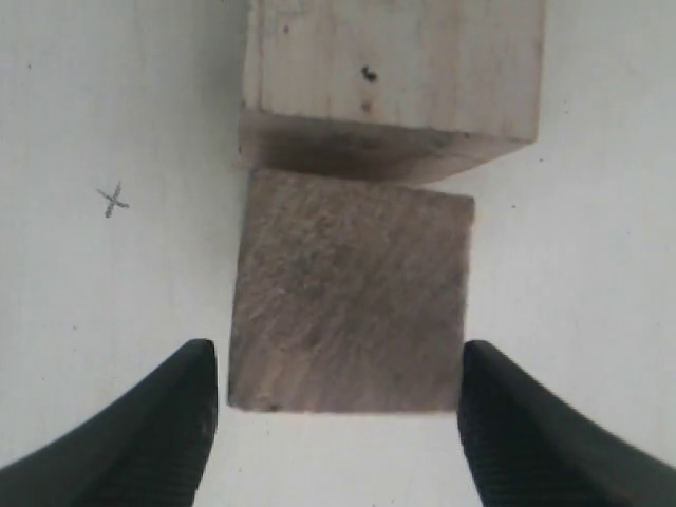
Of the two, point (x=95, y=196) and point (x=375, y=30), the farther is point (x=95, y=196).
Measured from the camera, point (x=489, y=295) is 16.9 cm away.
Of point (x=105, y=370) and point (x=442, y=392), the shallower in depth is point (x=442, y=392).
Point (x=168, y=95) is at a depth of 15.5 cm.
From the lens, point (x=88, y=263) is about 15.0 cm away.
